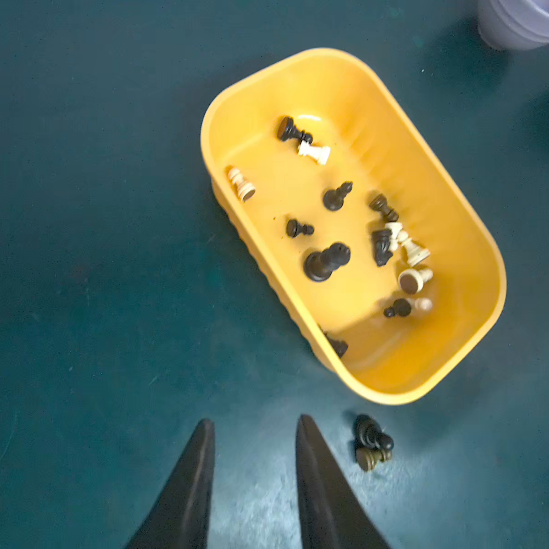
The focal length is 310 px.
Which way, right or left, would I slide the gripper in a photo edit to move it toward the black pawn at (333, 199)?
right
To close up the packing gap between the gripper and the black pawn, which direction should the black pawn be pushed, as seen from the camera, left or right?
left
